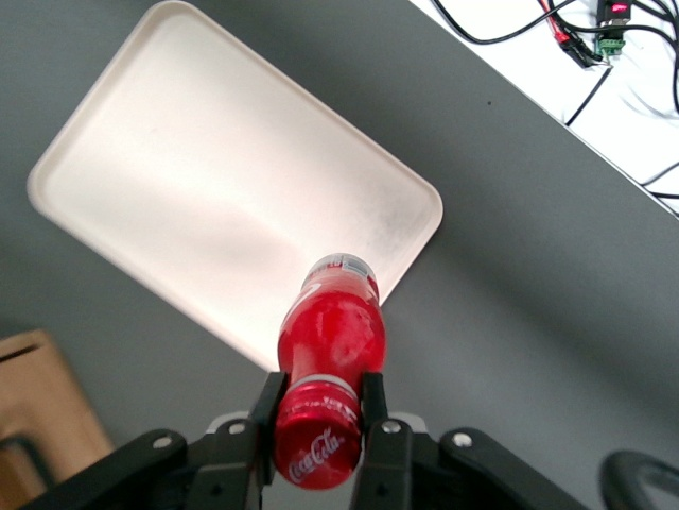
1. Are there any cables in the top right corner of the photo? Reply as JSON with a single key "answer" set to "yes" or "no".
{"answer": "yes"}
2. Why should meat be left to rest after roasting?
Resting lets the juices settle back through the meat, so less runs out when it is cut.
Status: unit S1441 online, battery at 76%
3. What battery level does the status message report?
76%
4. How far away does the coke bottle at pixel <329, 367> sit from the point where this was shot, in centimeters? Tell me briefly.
Roughly 14.3 centimetres from the viewpoint.
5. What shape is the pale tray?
Rectangle with rounded corners
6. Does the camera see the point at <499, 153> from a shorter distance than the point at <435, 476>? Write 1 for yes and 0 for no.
0
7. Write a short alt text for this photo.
Gripper holding a red bottle near a tray
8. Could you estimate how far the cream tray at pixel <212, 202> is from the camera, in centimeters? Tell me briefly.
It's about 44.9 centimetres away.
